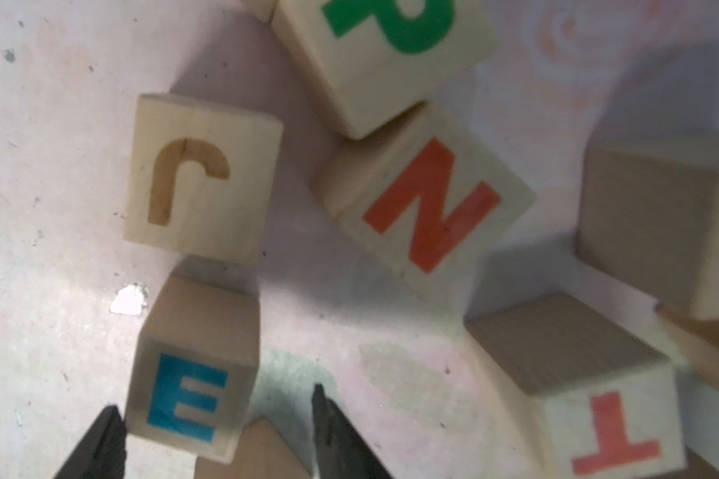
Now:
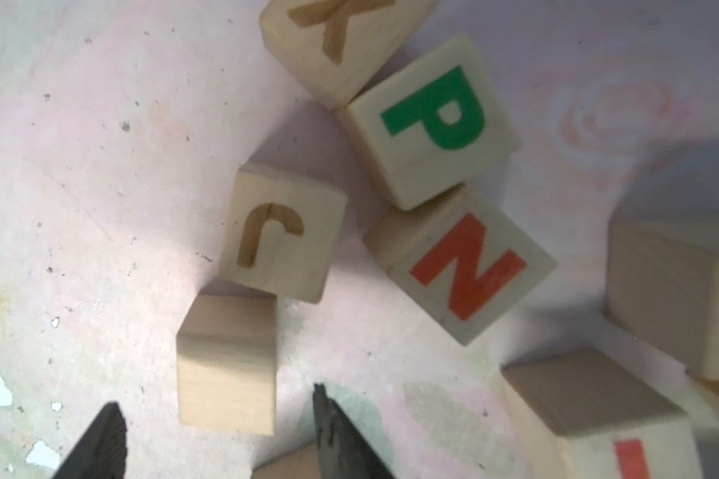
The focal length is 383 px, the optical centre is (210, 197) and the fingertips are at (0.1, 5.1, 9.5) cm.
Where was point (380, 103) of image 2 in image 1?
out of view
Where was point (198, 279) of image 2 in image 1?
[118, 245]
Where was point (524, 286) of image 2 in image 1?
[498, 226]
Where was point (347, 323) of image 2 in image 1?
[294, 284]
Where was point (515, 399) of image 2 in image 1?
[481, 355]
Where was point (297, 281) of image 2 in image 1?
[225, 237]
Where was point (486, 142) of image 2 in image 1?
[457, 41]
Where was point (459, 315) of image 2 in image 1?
[421, 265]
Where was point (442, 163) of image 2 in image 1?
[402, 73]
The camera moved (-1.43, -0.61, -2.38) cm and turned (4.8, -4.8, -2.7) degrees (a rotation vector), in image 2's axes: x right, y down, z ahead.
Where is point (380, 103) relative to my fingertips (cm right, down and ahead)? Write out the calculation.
In image 1: out of view, so can't triangulate
Depth ≈ 9.3 cm
Right of the camera ≈ 4.1 cm
Down from the camera ≈ -2.1 cm
Offset = (right, down, depth) − fingertips = (4.1, -2.1, 9.3) − (0.1, 5.1, 9.5) = (4.0, -7.2, -0.2) cm
Between the fingers? no
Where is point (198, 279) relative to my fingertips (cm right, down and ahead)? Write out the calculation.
In image 1: (118, 245)
Lens distortion: small
With the camera's turn undone = (118, 245) rotated by (-4.8, 4.8, 2.7) degrees = (147, 273)
Parallax in x = 147 − 198 = -51 px
Pixels from centre = 147 − 210 = -63 px
Depth = (focal length × move right − pixels from centre × move ahead) / parallax = (383 × (-1.43) − (-63) × (-2.38)) / (-51) = (-547.69 − 149.94) / (-51) = -697.63 / (-51) = 13.7 cm
Right of the camera ≈ -0.4 cm
Down from the camera ≈ 2.7 cm
Offset = (right, down, depth) − fingertips = (-0.4, 2.7, 13.7) − (0.1, 5.1, 9.5) = (-0.5, -2.4, 4.2) cm
Between the fingers? no
